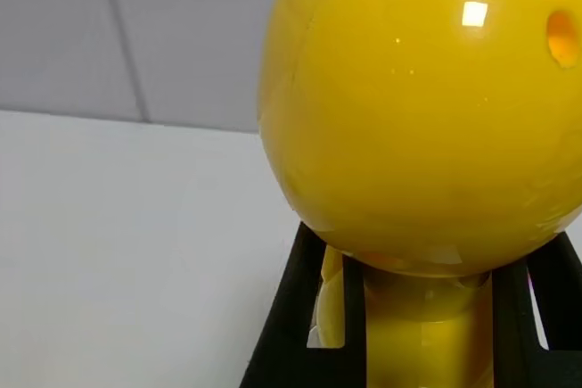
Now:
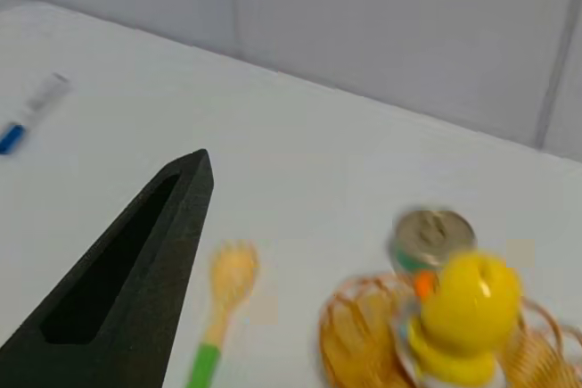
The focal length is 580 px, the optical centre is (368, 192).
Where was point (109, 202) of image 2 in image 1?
out of view
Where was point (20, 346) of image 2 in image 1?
on the gripper
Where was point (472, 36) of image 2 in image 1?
out of view
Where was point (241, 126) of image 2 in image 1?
out of view
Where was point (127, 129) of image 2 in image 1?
out of view
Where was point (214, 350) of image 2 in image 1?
out of view
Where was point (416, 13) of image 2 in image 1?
out of view
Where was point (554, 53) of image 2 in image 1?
out of view
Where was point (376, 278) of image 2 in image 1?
out of view
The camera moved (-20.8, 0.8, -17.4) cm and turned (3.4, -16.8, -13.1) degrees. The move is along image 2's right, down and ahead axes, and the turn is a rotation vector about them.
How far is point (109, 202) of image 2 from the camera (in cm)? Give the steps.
Match in image 1: out of view, so can't triangulate
Estimated depth ≈ 54.3 cm
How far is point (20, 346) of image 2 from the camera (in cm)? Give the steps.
Match in image 1: it moves with the camera, so can't triangulate
Estimated depth ≈ 7.1 cm
